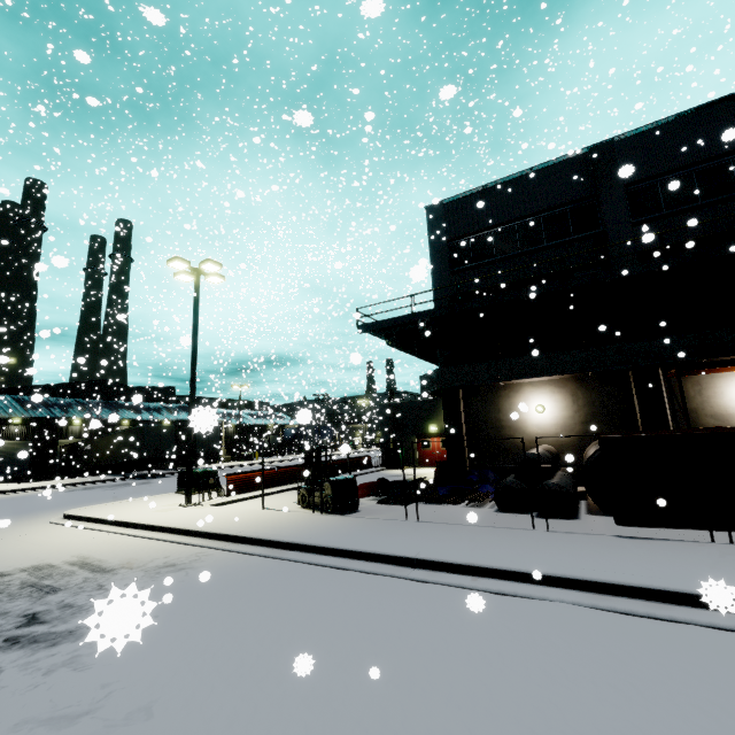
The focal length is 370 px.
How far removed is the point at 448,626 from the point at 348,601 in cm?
168

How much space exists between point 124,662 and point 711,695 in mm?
6324

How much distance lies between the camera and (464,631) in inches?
189

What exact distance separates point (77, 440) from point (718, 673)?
167 ft

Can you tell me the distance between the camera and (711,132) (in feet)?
48.8

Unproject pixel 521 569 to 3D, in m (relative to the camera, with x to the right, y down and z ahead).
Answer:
(2.56, 3.35, 6.10)

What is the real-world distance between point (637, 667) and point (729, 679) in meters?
0.79

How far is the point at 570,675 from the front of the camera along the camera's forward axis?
3.85m

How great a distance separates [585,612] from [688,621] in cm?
116

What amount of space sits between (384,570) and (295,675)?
3.11 m

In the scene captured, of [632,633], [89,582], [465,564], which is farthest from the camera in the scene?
[89,582]

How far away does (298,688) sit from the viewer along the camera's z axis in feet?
12.6

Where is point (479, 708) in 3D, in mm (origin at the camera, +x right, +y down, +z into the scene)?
(1055, 3207, 3461)

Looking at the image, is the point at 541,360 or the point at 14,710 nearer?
the point at 14,710

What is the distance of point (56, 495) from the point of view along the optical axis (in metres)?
22.4

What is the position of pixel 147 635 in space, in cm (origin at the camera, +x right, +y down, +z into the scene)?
(-305, 372, 509)

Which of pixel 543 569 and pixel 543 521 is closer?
pixel 543 569

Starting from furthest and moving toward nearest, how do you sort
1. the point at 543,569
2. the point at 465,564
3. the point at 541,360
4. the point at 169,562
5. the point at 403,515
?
the point at 541,360 → the point at 403,515 → the point at 169,562 → the point at 465,564 → the point at 543,569

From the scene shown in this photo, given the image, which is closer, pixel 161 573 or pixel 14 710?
pixel 14 710

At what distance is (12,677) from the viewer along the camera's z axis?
430cm

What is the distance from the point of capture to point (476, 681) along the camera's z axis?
3826 millimetres

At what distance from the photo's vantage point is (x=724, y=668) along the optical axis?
385 cm

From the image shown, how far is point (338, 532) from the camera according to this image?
30.2ft
